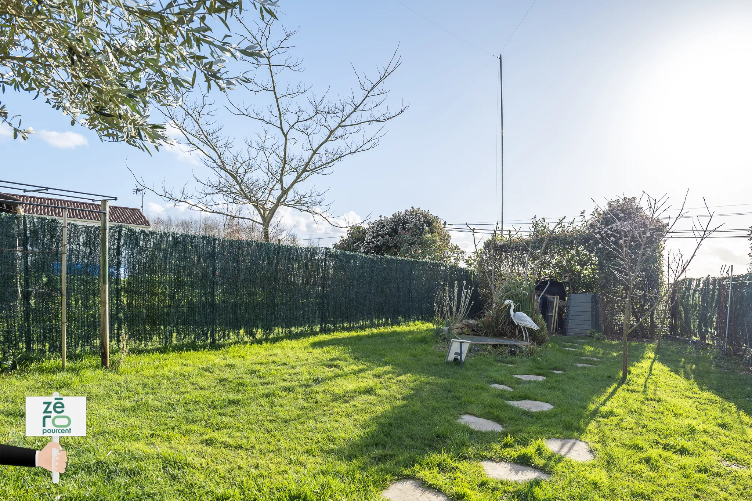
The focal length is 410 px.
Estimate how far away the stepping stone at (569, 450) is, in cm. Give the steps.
Endpoints: (545, 442), (592, 453)
Real span ≈ 36.7 cm
Apparent span = √((592 − 545)² + (453 − 442)²) = 48 px
Depth = focal length × real span / apparent span = 410 × 36.7 / 48 = 313.5 cm
